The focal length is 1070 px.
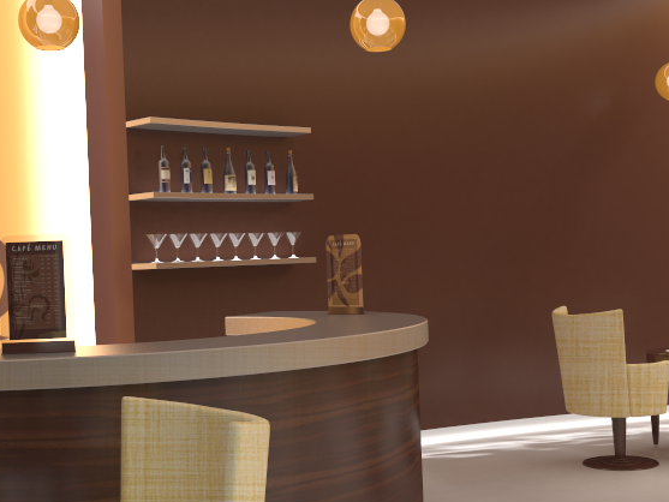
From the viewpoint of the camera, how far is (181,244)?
676cm

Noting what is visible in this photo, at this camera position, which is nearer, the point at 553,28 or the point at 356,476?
the point at 356,476

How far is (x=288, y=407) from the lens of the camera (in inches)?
150

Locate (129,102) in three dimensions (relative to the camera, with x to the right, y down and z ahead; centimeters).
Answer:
(-125, -91, 652)

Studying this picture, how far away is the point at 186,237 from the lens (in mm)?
6789

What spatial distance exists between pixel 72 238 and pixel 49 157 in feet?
1.81

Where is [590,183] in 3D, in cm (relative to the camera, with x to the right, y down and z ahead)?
(203, -54, 847)

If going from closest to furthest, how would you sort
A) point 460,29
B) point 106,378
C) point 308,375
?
1. point 106,378
2. point 308,375
3. point 460,29

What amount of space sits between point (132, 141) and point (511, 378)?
3.50m

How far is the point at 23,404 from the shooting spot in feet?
11.6

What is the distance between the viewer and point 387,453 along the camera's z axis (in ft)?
13.9

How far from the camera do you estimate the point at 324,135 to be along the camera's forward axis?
7.51 m

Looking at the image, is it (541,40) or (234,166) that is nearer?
(234,166)

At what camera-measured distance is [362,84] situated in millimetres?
7690

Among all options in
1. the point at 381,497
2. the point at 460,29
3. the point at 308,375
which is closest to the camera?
the point at 308,375

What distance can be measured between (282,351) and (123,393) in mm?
571

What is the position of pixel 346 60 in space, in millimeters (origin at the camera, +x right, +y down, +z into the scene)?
(86, -1358, 7626)

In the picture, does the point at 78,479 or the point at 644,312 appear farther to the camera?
the point at 644,312

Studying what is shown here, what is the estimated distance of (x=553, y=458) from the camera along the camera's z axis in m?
7.12

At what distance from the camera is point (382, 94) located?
777 centimetres

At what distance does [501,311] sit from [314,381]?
4.50 meters

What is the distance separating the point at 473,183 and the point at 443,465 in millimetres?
2244

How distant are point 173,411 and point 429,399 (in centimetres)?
508
